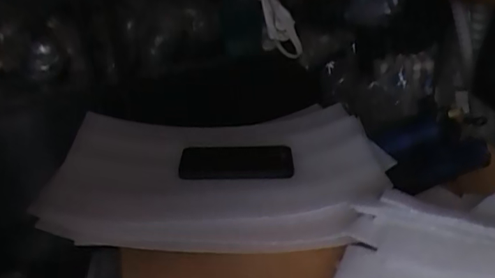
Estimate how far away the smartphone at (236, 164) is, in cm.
69.2
